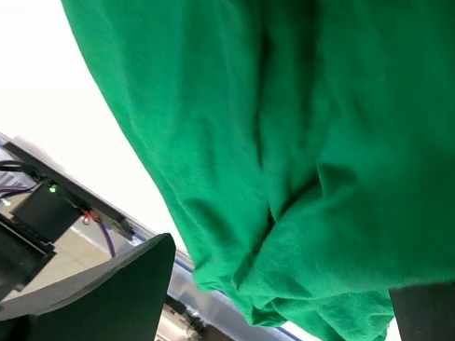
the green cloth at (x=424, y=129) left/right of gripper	Right.
